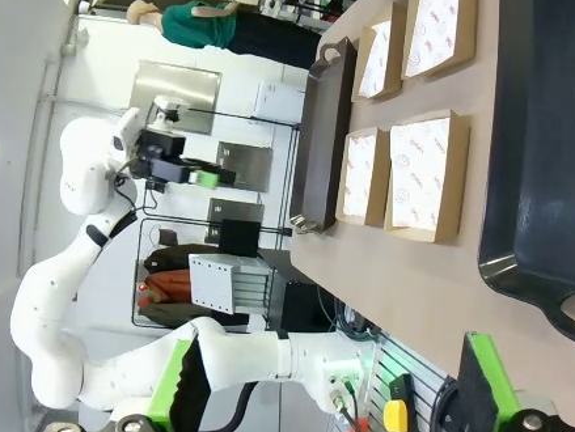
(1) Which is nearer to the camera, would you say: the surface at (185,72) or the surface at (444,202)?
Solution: The surface at (444,202) is nearer the lens.
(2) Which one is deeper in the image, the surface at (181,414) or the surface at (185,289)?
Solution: The surface at (185,289) is the more distant one.
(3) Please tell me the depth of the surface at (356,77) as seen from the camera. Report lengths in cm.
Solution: It's roughly 82 centimetres from the lens.
